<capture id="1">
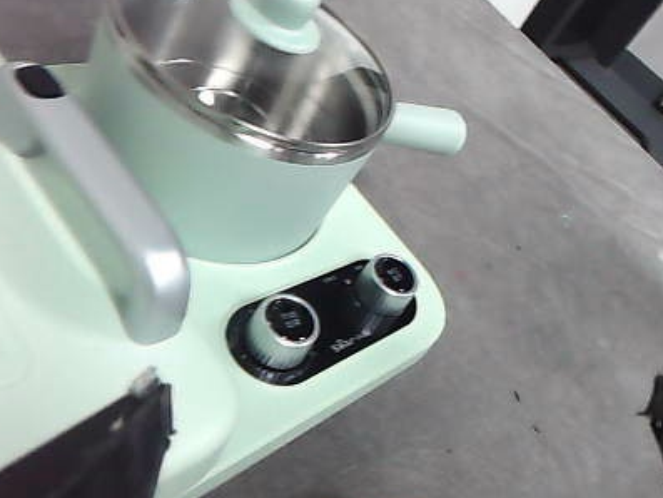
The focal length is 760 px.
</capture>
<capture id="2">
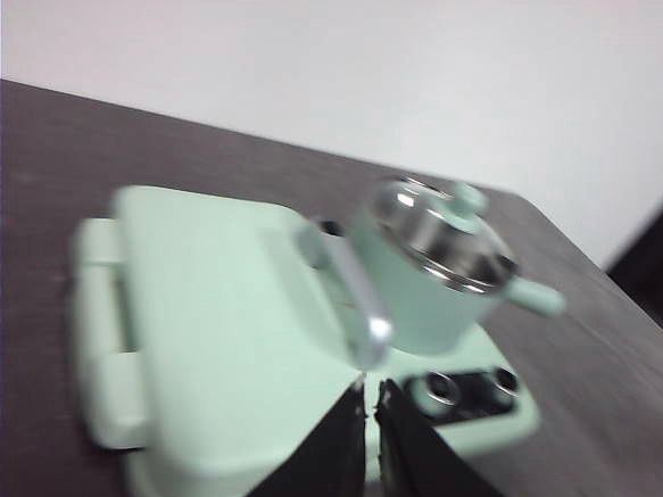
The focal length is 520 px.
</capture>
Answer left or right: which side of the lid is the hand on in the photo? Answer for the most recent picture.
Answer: Left.
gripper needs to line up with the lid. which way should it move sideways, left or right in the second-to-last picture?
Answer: Left.
